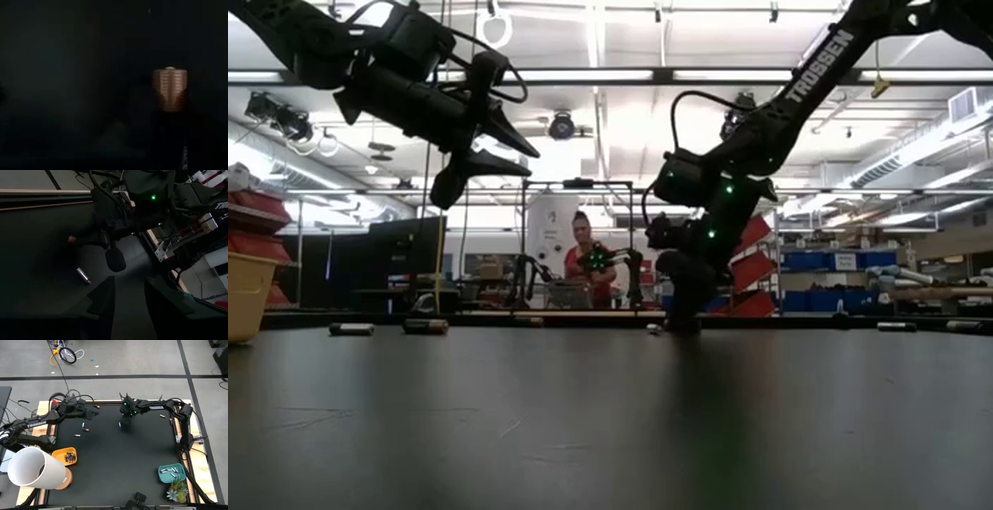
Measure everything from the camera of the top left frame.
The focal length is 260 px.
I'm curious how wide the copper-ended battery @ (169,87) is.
12 mm
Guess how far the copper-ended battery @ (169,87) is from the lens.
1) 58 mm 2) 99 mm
2) 99 mm
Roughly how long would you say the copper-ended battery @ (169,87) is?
18 mm
